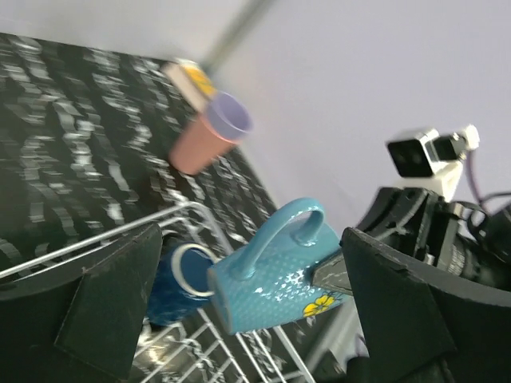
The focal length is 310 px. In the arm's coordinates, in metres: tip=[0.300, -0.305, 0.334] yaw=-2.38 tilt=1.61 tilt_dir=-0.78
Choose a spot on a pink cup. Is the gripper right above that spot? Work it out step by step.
Pink cup: at (222, 125)
Where the gripper would land: (53, 369)
Gap right in the picture ≈ 0.072 m
Gap up in the picture ≈ 0.345 m
Picture right, in the arm's axes = (cos(yaw), sin(yaw)) = (cos(-2.38), sin(-2.38)) = (-0.724, -0.690)
Picture up, in the arm's axes = (-sin(yaw), cos(yaw)) = (0.690, -0.724)
Move = gap right × picture right + gap up × picture up = 0.072 × (-0.724, -0.690) + 0.345 × (0.690, -0.724) = (0.186, -0.299) m
New position = tip + move = (0.300, -0.305) + (0.186, -0.299) = (0.486, -0.604) m
Distance to move = √(0.186² + (-0.299)²) = 0.352 m
Lined up (within 0.02 m)? 0.352 ≥ 0.02, so no
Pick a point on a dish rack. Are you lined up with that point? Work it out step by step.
Dish rack: at (171, 355)
Where the gripper would land: (53, 369)
Gap right in the picture ≈ 0.133 m
Gap up in the picture ≈ 0.039 m
Picture right, in the arm's axes = (cos(yaw), sin(yaw)) = (cos(-2.38), sin(-2.38)) = (-0.724, -0.690)
Picture up, in the arm's axes = (-sin(yaw), cos(yaw)) = (0.690, -0.724)
Move = gap right × picture right + gap up × picture up = 0.133 × (-0.724, -0.690) + 0.039 × (0.690, -0.724) = (-0.069, -0.120) m
New position = tip + move = (0.300, -0.305) + (-0.069, -0.120) = (0.231, -0.425) m
Distance to move = √((-0.069)² + (-0.120)²) = 0.138 m
Lined up (within 0.02 m)? 0.138 ≥ 0.02, so no
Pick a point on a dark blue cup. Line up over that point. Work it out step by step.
Dark blue cup: at (180, 291)
Where the gripper would land: (53, 369)
Gap right in the picture ≈ 0.077 m
Gap up in the picture ≈ 0.075 m
Picture right, in the arm's axes = (cos(yaw), sin(yaw)) = (cos(-2.38), sin(-2.38)) = (-0.724, -0.690)
Picture up, in the arm's axes = (-sin(yaw), cos(yaw)) = (0.690, -0.724)
Move = gap right × picture right + gap up × picture up = 0.077 × (-0.724, -0.690) + 0.075 × (0.690, -0.724) = (-0.004, -0.107) m
New position = tip + move = (0.300, -0.305) + (-0.004, -0.107) = (0.296, -0.412) m
Distance to move = √((-0.004)² + (-0.107)²) = 0.107 m
Lined up before moving (within 0.02 m)? 0.107 ≥ 0.02, so no
